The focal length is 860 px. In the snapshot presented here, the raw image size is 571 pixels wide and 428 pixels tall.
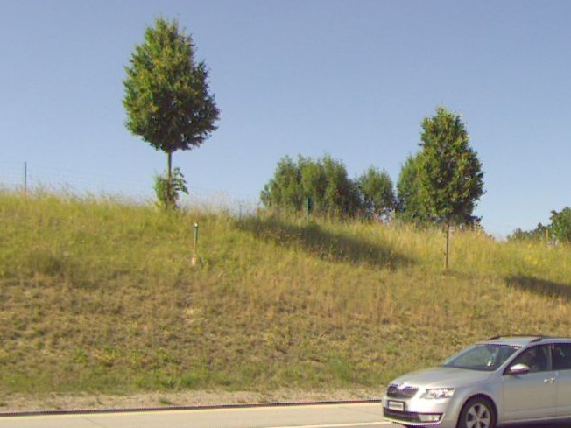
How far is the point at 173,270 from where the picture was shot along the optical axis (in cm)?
2459

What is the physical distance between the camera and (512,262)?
3297 centimetres

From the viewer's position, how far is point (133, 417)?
13731 mm

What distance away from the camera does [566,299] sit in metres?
29.5

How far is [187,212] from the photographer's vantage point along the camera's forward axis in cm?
2967

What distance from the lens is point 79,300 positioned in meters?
22.0

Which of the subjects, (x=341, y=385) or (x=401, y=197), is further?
(x=401, y=197)

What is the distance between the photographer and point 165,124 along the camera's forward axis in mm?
29010

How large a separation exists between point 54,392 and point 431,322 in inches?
476

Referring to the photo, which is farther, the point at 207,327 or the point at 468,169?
the point at 468,169

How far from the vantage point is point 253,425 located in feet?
42.2

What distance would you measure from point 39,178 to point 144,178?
3.50m

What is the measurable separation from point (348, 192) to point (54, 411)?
40.0 meters

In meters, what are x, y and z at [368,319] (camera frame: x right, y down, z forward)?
(2.40, 2.93, 24.56)

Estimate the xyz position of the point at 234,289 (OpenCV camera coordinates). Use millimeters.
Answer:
(-1397, 2038, 24178)

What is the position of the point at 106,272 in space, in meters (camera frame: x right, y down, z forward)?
(-4.75, 1.55, 23.62)

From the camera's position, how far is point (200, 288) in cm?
2391

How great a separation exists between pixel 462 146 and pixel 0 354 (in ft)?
57.1

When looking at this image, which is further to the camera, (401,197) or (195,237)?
(401,197)

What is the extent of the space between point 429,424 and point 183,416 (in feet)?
13.1

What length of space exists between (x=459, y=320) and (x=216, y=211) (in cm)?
922

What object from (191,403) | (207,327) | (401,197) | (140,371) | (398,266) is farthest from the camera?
(401,197)

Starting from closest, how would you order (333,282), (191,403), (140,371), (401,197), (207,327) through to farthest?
(191,403)
(140,371)
(207,327)
(333,282)
(401,197)
